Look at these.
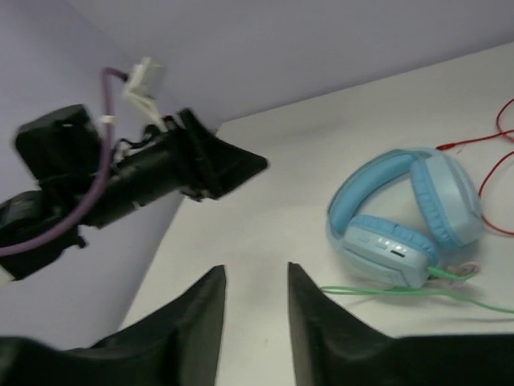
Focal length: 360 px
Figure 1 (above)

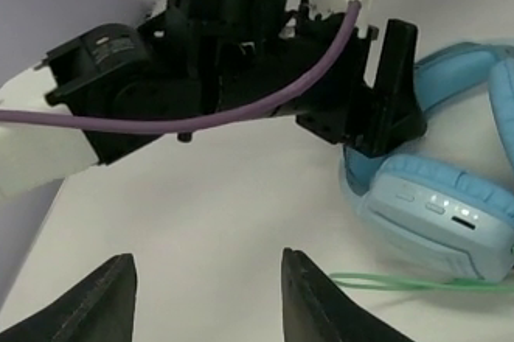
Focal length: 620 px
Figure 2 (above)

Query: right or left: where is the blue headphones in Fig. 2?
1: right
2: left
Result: 1: right
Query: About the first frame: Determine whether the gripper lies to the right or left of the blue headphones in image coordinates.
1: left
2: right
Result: 1: left
